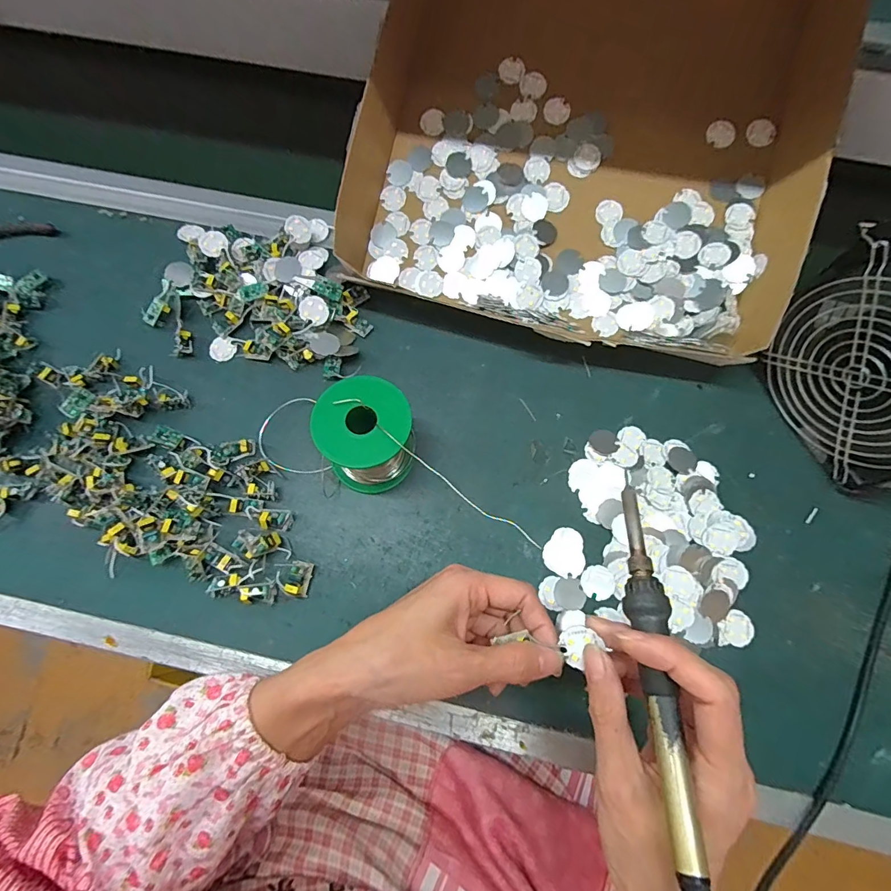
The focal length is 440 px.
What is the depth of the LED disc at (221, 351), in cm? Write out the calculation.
Edges: (208, 349), (237, 349)
Real span ≈ 2.7 cm
Apparent span = 237 - 208 = 29 px
Depth = focal length * real span / apparent span = 440 * 2.7 / 29 = 41.0 cm
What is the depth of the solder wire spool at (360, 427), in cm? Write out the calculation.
Edges: (363, 375), (363, 493)
Real span ≈ 9.1 cm
Apparent span = 493 - 375 = 118 px
Depth = focal length * real span / apparent span = 440 * 9.1 / 118 = 33.9 cm
